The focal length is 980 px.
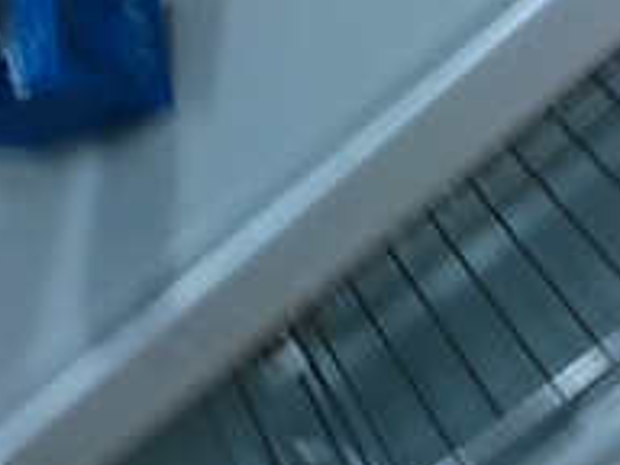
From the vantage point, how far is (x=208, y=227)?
230mm

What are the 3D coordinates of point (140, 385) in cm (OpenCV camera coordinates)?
(-3.9, 3.5, 23.6)

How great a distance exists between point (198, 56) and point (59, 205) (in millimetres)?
52

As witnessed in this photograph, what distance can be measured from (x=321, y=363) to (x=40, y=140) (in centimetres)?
18.2

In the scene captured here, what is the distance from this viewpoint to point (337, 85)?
0.226 m

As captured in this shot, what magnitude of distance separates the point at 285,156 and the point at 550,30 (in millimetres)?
66

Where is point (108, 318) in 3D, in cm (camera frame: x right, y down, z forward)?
(-4.6, 2.0, 23.6)

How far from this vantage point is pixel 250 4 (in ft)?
0.834

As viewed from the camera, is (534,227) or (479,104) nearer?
(479,104)

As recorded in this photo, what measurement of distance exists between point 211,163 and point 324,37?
0.040 m

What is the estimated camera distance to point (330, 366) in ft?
1.341

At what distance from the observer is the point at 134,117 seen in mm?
258

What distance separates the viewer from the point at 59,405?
0.774 ft

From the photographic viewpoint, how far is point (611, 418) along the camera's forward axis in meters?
0.318

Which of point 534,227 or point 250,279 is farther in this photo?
point 534,227

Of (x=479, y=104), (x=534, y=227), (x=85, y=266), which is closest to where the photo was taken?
(x=479, y=104)

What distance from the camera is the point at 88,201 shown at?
256 mm

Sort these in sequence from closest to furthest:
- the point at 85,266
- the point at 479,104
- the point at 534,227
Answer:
the point at 479,104 → the point at 85,266 → the point at 534,227

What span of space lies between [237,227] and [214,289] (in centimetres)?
1.5

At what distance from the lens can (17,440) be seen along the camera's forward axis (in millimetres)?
239

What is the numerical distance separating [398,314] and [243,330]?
0.182 meters

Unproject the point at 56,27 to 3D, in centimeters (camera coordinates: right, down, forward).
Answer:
(-5.7, -4.6, 22.7)
